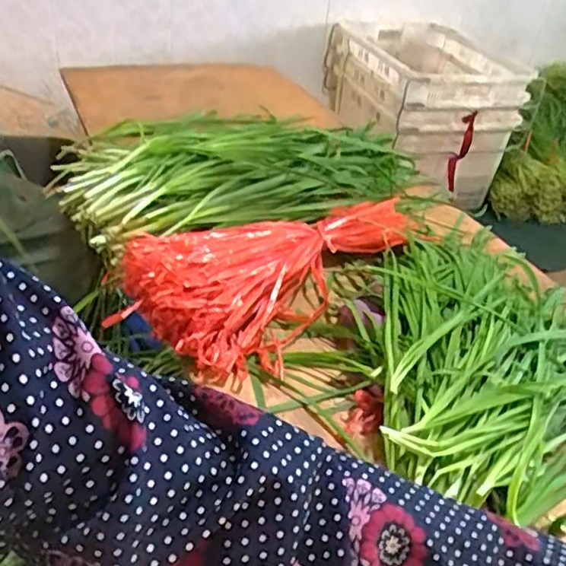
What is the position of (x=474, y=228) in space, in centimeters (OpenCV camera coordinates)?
(25.5, -7.2, 78.4)

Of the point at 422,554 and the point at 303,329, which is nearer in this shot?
the point at 422,554

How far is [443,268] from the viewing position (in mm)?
623

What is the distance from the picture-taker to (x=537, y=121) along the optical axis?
199.9 centimetres

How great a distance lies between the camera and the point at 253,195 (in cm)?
70.3

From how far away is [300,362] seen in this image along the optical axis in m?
0.558

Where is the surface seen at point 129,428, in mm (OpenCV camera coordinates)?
(-58, 55, 222)

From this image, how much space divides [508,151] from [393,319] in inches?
63.28

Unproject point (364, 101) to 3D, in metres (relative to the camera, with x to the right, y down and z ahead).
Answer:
(0.267, -0.591, 1.921)

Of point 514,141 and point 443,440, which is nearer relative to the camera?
point 443,440

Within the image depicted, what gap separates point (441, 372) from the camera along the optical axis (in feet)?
1.575

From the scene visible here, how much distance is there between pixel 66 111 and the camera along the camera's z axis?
161.4 cm

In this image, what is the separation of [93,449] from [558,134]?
225.9cm

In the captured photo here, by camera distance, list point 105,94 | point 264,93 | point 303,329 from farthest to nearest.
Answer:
point 264,93 > point 105,94 > point 303,329

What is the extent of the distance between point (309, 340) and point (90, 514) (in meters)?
0.377

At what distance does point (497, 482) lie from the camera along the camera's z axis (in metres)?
0.415

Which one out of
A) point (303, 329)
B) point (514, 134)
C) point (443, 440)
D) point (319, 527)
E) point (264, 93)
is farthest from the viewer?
point (514, 134)

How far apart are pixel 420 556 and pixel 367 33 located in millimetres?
1959

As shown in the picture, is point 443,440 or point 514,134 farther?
point 514,134

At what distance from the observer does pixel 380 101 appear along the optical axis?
1815mm

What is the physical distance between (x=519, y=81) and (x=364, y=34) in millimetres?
509

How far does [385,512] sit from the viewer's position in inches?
11.18

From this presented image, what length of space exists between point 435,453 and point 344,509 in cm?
14.8
